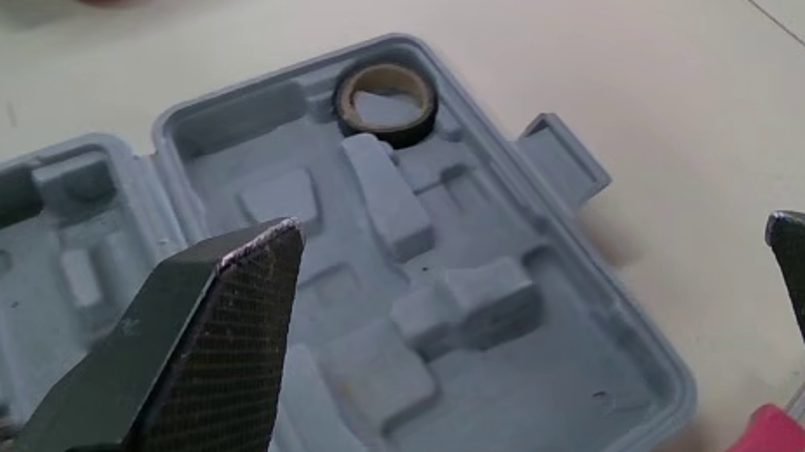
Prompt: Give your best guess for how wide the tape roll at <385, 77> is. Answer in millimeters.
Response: I'd say 45 millimeters.

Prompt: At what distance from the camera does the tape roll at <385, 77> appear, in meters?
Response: That's 0.300 meters.

